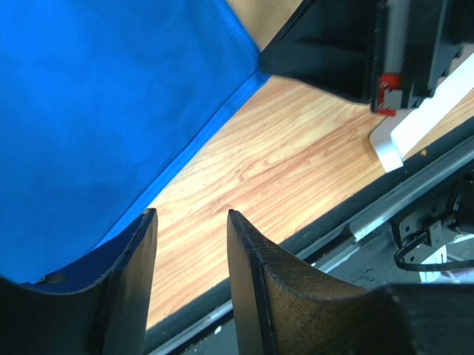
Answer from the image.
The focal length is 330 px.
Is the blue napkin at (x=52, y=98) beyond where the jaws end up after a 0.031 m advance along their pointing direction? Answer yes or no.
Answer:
yes
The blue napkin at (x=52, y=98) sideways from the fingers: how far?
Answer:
0.084 m to the left
